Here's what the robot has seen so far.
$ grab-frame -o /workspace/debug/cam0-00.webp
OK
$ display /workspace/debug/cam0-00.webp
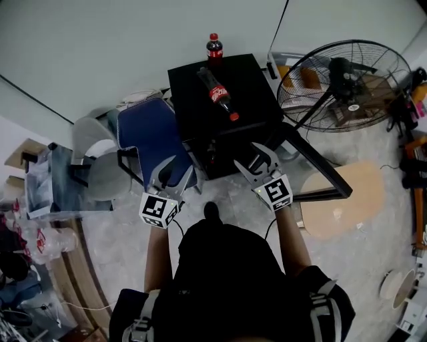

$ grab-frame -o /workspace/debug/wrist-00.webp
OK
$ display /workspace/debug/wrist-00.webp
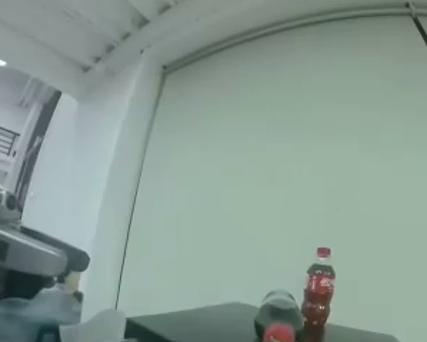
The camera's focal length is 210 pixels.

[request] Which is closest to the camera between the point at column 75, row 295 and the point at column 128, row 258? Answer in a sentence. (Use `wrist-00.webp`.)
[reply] Between the point at column 128, row 258 and the point at column 75, row 295, the nearer to the camera turns out to be the point at column 75, row 295.
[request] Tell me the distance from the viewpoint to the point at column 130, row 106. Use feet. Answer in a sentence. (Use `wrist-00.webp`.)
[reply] The range from the camera to the point at column 130, row 106 is 5.0 ft.
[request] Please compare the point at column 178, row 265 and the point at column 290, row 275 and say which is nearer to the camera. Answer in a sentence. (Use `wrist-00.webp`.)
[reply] Of the point at column 178, row 265 and the point at column 290, row 275, the one in front from the camera's view is the point at column 290, row 275.
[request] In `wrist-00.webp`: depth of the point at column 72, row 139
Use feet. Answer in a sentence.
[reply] The distance from the camera to the point at column 72, row 139 is 6.5 ft.
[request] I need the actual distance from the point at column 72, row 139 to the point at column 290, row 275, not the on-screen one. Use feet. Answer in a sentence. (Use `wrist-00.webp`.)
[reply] The point at column 72, row 139 and the point at column 290, row 275 are 7.4 ft apart.
